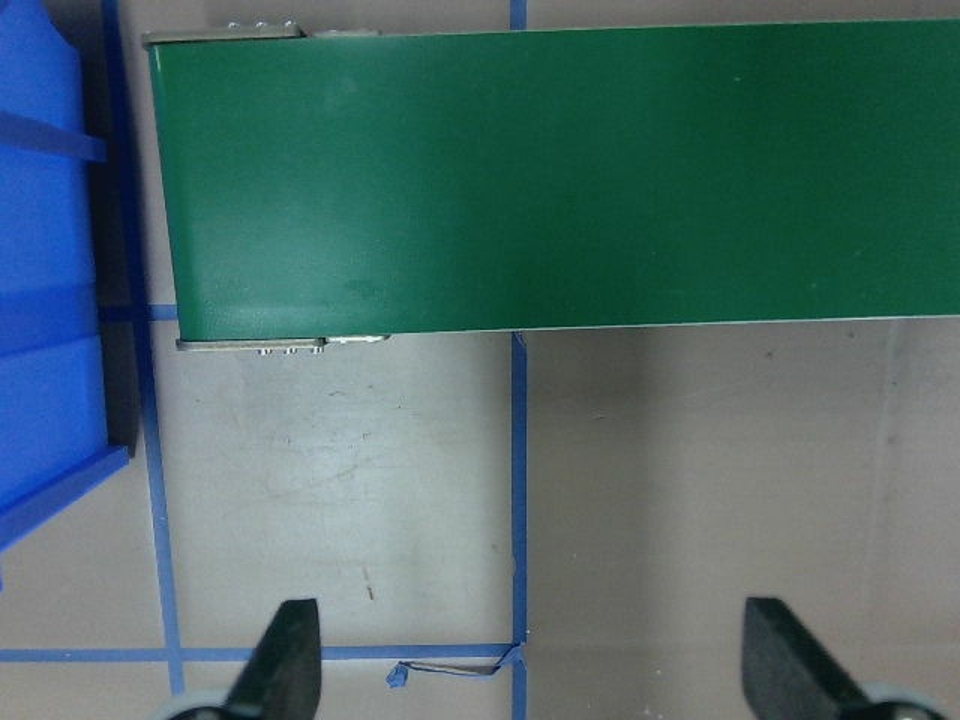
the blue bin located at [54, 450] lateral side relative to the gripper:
left
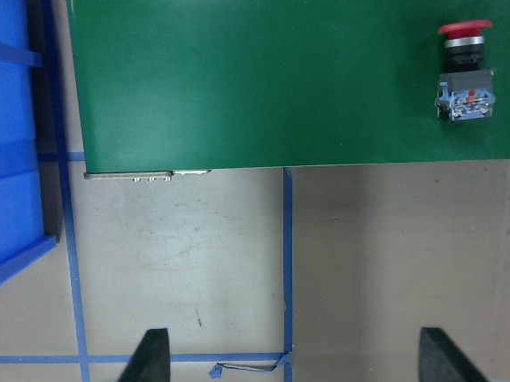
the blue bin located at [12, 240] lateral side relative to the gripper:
left
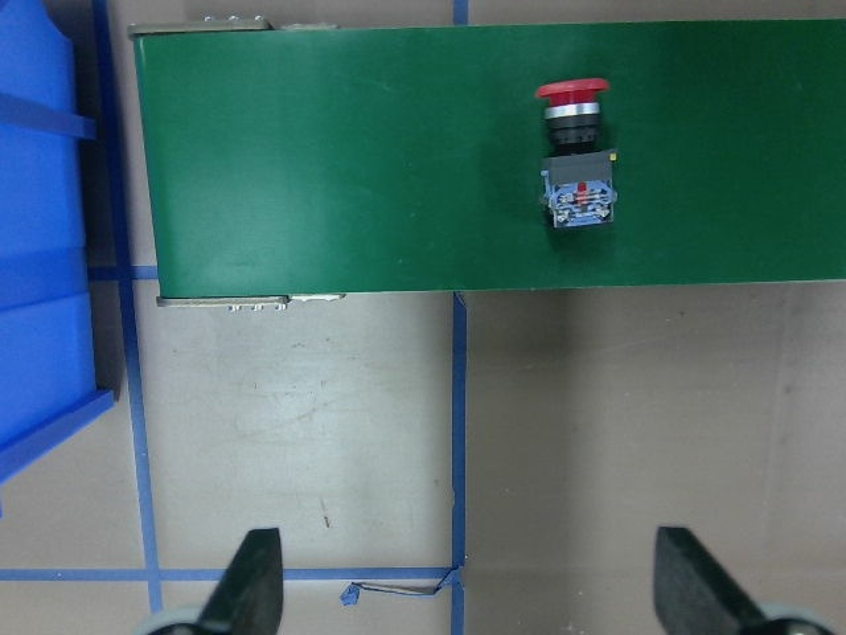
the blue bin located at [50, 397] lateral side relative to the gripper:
left
